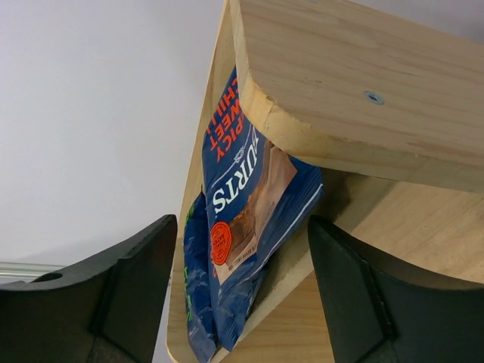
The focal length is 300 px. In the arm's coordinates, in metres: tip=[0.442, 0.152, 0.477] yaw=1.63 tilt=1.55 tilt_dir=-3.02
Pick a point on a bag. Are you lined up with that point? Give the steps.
Bag: at (261, 190)
Spot straight below the gripper: (270, 226)
Error right in the picture ~ -0.002 m
Error up in the picture ~ 0.023 m
Picture right, in the arm's axes = (cos(yaw), sin(yaw)) = (cos(1.63), sin(1.63)) = (-0.059, 0.998)
Picture up, in the arm's axes = (-sin(yaw), cos(yaw)) = (-0.998, -0.059)
Move = error right * picture right + error up * picture up = -0.002 * (-0.059, 0.998) + 0.023 * (-0.998, -0.059) = (-0.023, -0.003) m
New position = tip + move = (0.442, 0.152) + (-0.023, -0.003) = (0.419, 0.149) m
Length of the move = sqrt((-0.023)**2 + (-0.003)**2) = 0.023 m
Lined up (within 0.02 m)? 0.023 >= 0.02, so no
